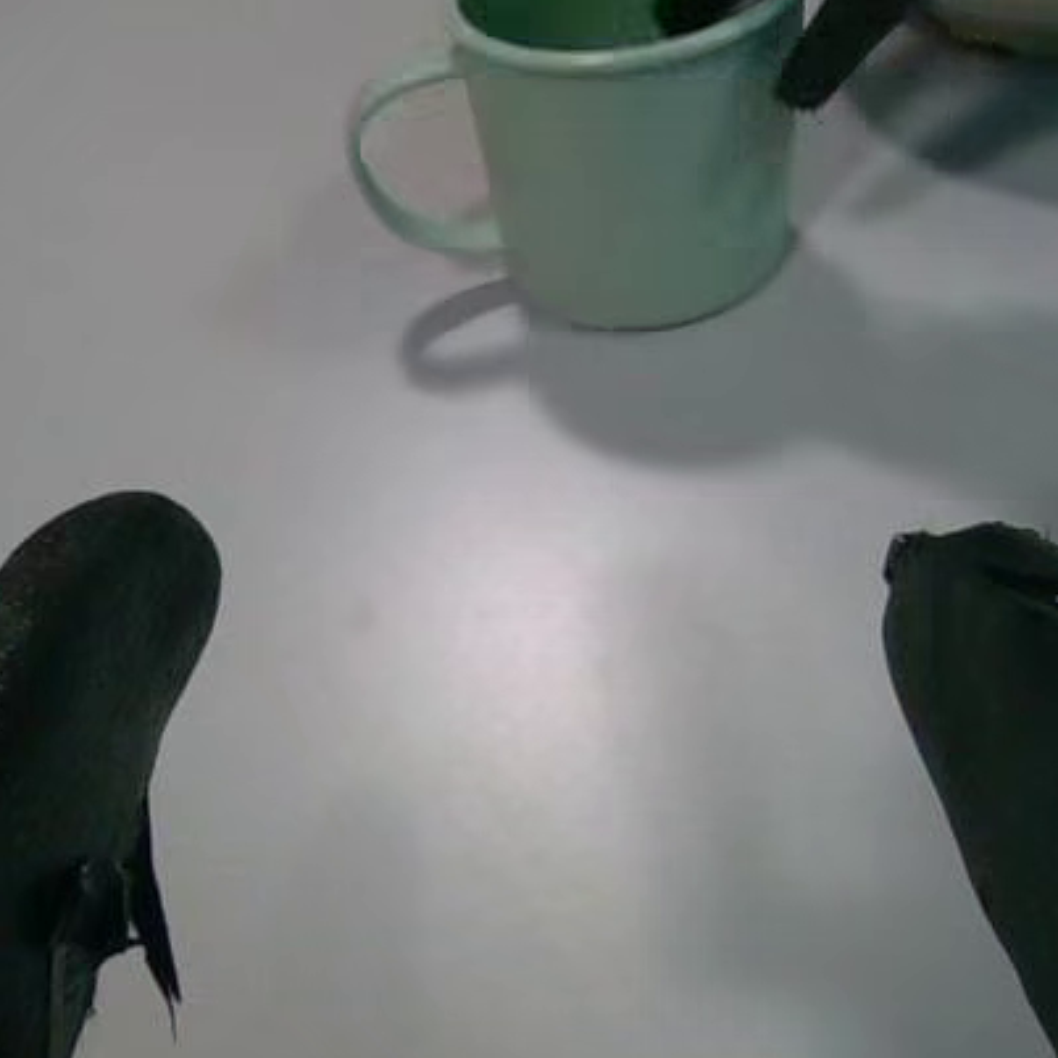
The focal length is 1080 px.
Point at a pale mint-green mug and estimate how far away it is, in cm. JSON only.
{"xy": [635, 148], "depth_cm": 23.5}
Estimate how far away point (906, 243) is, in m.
0.293
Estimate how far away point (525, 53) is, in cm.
22.6
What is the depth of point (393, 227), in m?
0.281
